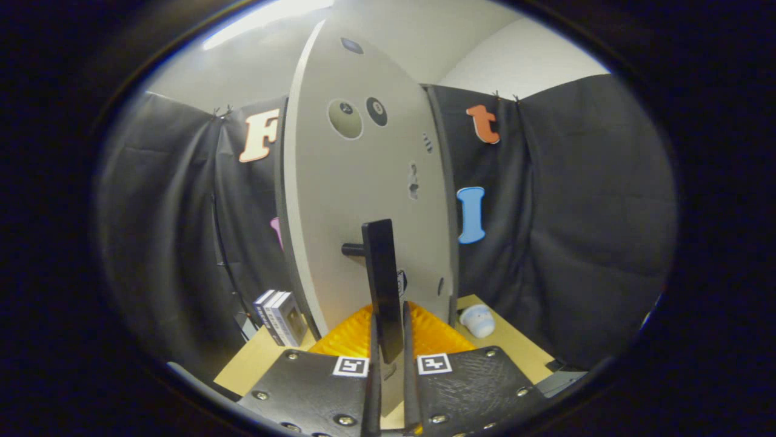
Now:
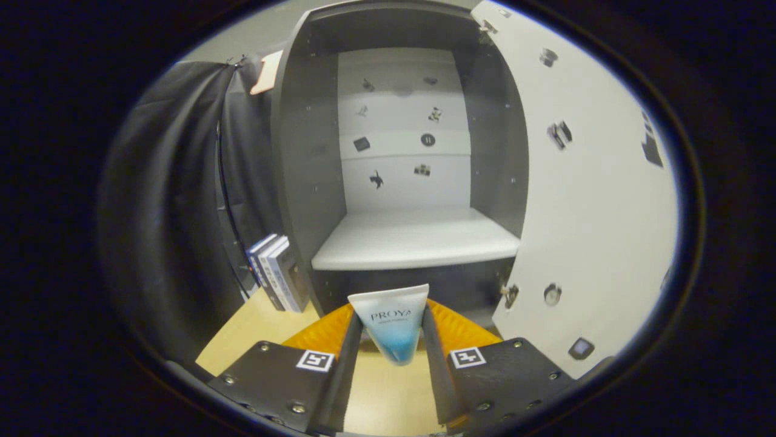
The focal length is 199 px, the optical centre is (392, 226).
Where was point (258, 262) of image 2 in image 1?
[263, 310]
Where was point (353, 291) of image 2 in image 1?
hidden
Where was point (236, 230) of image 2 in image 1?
[234, 283]
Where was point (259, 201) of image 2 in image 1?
[254, 262]
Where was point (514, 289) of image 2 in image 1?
hidden
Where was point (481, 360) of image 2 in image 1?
on the gripper
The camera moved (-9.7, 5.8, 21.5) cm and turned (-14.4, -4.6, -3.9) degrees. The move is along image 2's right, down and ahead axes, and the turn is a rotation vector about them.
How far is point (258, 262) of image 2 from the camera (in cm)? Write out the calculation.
In image 1: (263, 310)
Lens distortion: too large to triangulate
Estimated depth ~ 45.2 cm
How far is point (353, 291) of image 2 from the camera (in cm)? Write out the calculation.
In image 1: hidden, so can't triangulate
Estimated depth ~ 46.3 cm
